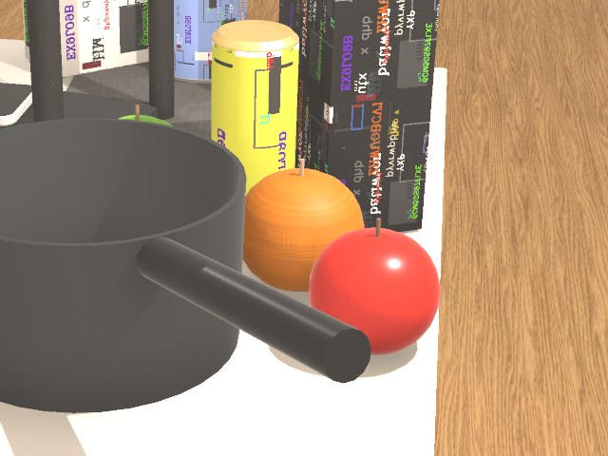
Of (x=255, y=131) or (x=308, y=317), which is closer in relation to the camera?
(x=308, y=317)

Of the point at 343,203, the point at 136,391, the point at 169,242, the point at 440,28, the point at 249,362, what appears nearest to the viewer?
the point at 169,242

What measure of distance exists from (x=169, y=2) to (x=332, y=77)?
0.243m

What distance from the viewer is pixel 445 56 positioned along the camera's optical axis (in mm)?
4099

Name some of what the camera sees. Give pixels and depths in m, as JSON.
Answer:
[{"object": "can", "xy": [256, 95], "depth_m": 0.817}]

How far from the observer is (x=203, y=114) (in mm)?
1073

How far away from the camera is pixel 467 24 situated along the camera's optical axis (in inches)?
173.60

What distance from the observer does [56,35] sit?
32.88 inches

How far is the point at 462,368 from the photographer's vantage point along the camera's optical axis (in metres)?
2.468

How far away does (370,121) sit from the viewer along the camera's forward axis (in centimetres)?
84.7

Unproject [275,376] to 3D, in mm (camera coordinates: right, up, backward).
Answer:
(-15, -79, -727)

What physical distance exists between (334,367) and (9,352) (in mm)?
223

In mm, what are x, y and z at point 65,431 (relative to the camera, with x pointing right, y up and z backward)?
(-118, -100, -674)

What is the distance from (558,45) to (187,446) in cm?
373.3

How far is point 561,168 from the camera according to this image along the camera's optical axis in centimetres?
333.6

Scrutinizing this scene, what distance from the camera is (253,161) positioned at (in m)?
0.836
